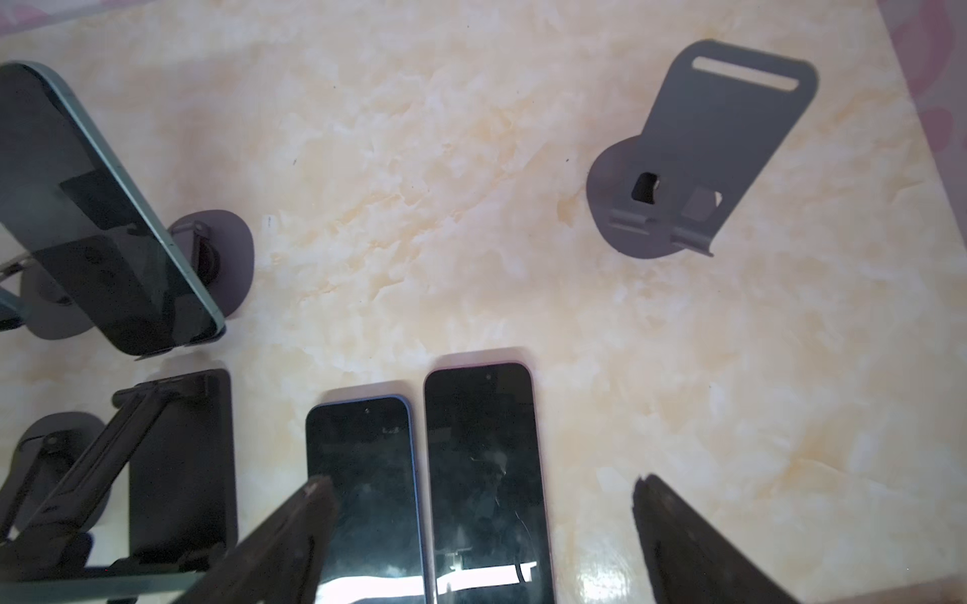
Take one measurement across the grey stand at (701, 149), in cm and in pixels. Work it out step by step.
Physical size ≈ 5.9 cm
Edge pixels: (649, 115), (752, 182)
Size in the image = √((752 - 649)² + (182 - 115)²) = 123 px
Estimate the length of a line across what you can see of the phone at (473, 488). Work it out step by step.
Physical size ≈ 6.9 cm
Edge pixels: (431, 492), (541, 482)
Size in the image = √((541 - 431)² + (492 - 482)²) = 110 px
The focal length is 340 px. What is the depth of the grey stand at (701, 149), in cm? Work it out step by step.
Depth = focal length · physical size / size in the image = 340 · 5.9 / 123 = 16.3 cm
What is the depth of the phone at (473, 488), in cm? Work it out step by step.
Depth = focal length · physical size / size in the image = 340 · 6.9 / 110 = 21.3 cm
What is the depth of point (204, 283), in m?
0.250
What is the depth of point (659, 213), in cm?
19.0
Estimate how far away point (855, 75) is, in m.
0.235
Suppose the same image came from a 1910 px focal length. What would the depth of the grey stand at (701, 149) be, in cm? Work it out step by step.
Depth = focal length · physical size / size in the image = 1910 · 5.9 / 123 = 91.6 cm
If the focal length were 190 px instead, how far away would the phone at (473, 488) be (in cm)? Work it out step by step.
Depth = focal length · physical size / size in the image = 190 · 6.9 / 110 = 11.9 cm
